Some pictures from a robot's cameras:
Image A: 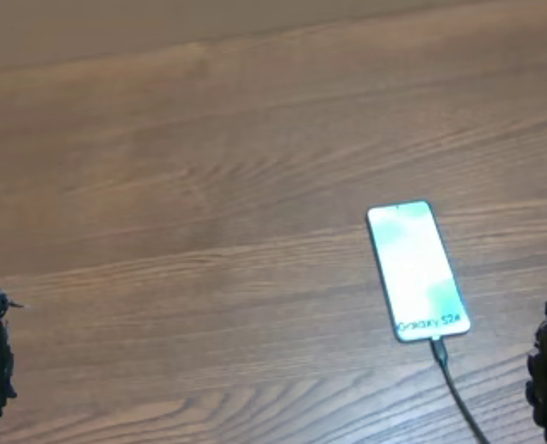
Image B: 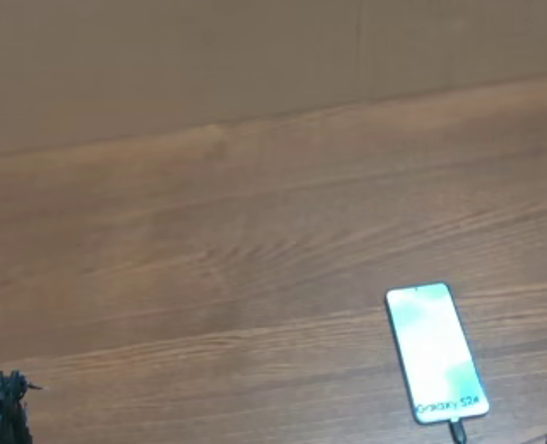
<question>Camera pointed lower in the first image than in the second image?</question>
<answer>yes</answer>
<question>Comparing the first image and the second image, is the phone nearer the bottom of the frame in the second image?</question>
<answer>yes</answer>
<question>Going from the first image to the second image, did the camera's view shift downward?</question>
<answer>no</answer>
